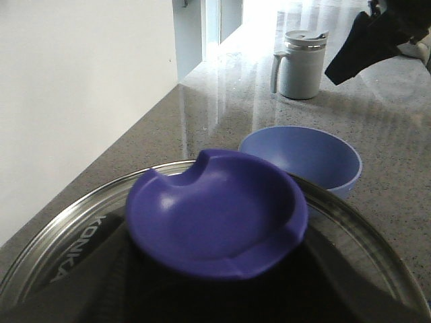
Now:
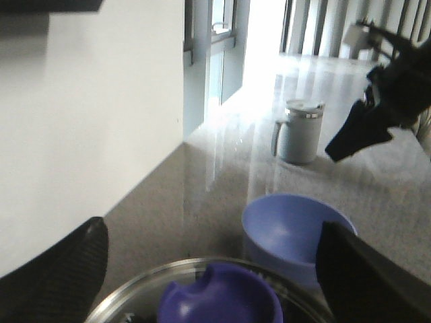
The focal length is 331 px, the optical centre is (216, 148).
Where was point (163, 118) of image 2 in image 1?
[153, 57]
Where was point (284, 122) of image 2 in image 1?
[284, 55]
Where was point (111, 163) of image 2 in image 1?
[99, 103]
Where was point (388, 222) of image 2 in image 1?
[395, 150]
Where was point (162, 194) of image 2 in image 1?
[157, 135]
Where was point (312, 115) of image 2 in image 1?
[314, 46]
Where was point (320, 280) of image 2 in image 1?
on the gripper
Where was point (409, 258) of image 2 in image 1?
[415, 184]
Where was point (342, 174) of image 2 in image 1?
[346, 107]
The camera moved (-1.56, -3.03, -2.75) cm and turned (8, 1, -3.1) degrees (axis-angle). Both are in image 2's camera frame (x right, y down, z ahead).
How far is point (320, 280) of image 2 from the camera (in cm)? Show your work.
Match in image 1: it moves with the camera, so can't triangulate
Estimated depth: about 10.2 cm
